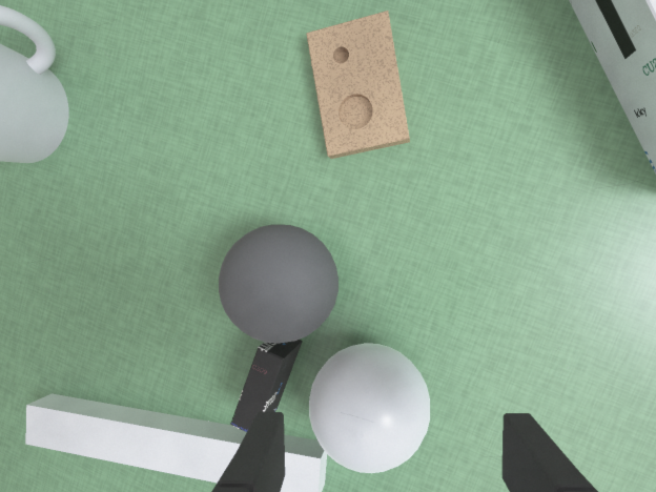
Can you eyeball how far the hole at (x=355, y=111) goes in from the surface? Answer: 0.5 centimeters
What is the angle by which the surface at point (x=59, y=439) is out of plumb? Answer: 90°
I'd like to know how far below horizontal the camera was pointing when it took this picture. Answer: 76°
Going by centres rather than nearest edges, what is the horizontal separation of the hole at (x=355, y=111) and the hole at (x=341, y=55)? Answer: 3.4 centimeters
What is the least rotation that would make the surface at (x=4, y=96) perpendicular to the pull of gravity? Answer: 88°
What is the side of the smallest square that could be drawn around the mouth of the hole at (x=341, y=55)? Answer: 1.0 centimeters
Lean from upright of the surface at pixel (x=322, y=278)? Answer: 28°
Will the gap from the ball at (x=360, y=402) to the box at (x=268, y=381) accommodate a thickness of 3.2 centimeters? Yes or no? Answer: No
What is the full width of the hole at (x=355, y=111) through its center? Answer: 2.1 centimeters
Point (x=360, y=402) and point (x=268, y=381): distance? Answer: 6.2 centimeters
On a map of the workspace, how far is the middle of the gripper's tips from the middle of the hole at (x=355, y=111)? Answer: 14.9 centimeters
